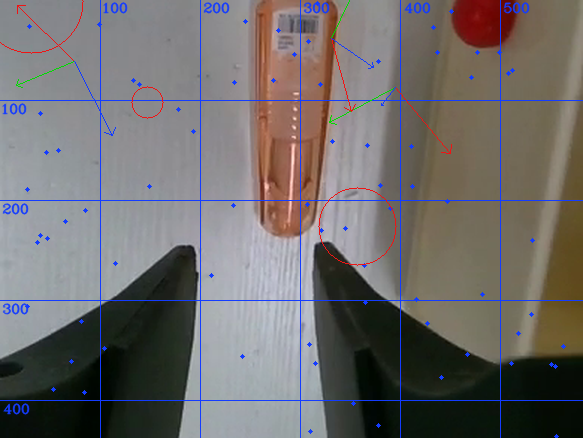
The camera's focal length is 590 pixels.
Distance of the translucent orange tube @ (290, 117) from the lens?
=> 193 mm
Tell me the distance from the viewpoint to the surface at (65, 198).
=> 202 mm
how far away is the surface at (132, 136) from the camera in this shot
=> 199 mm
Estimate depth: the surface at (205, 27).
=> 192 mm
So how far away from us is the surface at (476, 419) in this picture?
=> 42 mm
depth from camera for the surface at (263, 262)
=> 221 mm
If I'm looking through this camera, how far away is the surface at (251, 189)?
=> 212 mm
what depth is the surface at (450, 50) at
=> 200 mm
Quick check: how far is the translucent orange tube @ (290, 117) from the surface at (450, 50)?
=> 61 mm
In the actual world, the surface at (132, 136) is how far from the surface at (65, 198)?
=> 32 mm
